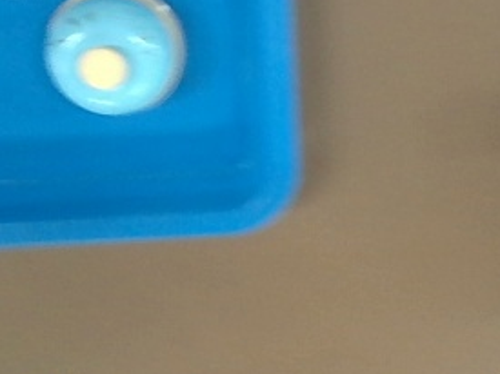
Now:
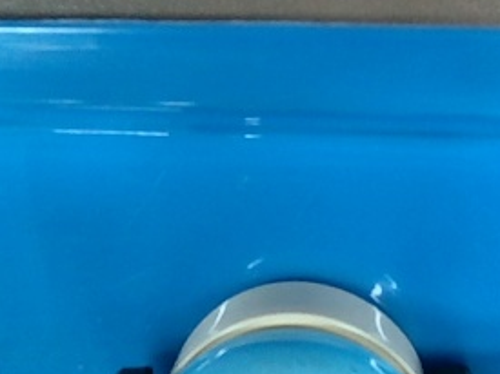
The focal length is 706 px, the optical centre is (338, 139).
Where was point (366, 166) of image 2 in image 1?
out of view
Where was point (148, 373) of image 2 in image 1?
on the gripper
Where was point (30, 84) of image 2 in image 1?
out of view
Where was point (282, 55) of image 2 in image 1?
out of view
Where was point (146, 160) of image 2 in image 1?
out of view
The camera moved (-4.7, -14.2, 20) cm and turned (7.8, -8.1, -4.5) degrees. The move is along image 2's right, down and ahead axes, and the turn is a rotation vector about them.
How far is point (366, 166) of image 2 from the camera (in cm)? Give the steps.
Match in image 1: out of view, so can't triangulate
Estimated depth ≈ 14.3 cm
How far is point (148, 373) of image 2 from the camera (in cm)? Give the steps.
Match in image 1: it moves with the camera, so can't triangulate
Estimated depth ≈ 15.1 cm
